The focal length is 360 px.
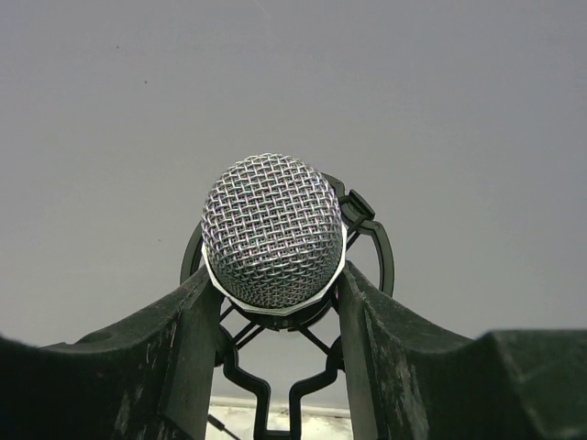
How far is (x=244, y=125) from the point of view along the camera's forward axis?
23.3 centimetres

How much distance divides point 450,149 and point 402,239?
0.080m

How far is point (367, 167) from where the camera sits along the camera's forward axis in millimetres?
244

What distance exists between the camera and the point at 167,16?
0.196 metres

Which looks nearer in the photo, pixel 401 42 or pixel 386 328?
pixel 386 328

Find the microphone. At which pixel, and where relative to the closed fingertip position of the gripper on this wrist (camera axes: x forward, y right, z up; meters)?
[272, 229], offset (-0.041, -0.001, 0.017)

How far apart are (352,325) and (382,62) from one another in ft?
0.526

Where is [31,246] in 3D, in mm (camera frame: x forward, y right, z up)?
(322, -239, -22)

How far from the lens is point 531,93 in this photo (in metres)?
0.203

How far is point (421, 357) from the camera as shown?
0.047 m

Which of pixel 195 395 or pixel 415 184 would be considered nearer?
pixel 195 395

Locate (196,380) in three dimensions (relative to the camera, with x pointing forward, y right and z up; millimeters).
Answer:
(97, -27, -43)

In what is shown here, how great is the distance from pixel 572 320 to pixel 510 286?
8.0cm

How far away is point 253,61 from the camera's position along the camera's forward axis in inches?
8.17

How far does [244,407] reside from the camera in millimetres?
460

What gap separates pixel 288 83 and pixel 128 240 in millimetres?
195

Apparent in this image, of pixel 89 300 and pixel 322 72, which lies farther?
pixel 89 300

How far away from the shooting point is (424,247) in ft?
0.930
